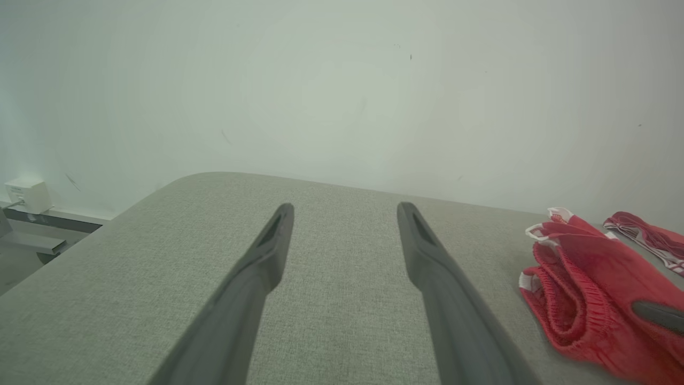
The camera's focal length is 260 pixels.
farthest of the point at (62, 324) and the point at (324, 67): the point at (324, 67)
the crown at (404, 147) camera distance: not in frame
